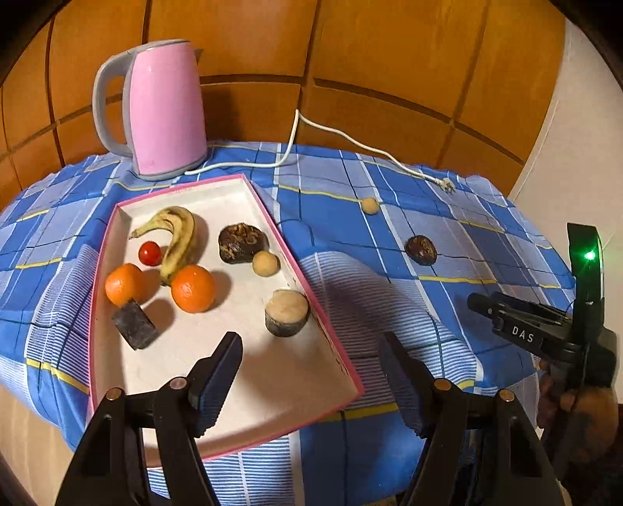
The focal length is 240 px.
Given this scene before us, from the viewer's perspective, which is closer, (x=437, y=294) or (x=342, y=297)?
(x=342, y=297)

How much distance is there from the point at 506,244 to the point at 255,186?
51.2 centimetres

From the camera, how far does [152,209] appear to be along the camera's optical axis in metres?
0.26

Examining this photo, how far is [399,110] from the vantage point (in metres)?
0.44

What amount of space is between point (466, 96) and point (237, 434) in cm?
76.2

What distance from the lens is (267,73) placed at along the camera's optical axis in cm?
36.7

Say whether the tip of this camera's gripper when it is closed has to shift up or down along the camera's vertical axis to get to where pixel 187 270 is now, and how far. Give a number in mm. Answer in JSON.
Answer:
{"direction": "up", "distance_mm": 35}

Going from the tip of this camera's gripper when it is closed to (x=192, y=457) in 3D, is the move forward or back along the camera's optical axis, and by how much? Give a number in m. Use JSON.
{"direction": "back", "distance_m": 0.089}

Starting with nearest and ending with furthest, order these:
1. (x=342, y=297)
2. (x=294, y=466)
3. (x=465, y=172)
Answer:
1. (x=294, y=466)
2. (x=342, y=297)
3. (x=465, y=172)

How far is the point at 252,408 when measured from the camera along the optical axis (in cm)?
14.7

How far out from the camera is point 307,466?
0.13 metres

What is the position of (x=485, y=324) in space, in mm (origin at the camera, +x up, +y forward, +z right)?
(-65, 234, 219)

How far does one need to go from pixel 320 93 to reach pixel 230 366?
0.54m

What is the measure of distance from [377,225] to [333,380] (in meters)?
0.23

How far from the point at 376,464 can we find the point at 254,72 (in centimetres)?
62.7

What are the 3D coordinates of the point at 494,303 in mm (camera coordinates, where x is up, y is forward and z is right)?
(-30, 169, 169)

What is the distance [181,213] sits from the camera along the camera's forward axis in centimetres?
23.3

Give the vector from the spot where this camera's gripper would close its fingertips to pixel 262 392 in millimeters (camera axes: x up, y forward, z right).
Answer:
(-53, 25, -34)

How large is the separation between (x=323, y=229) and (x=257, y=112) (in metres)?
0.35

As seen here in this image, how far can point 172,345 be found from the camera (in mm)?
165

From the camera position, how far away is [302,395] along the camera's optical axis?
159mm

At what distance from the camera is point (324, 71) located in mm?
373

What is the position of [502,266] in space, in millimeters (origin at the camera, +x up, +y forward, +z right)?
(10, 330, 348)

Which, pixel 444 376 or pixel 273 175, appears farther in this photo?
pixel 273 175

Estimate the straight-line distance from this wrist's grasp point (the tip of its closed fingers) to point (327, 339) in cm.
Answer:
4.6

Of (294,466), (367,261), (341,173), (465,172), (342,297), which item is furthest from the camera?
(465,172)

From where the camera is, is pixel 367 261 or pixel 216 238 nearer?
pixel 216 238
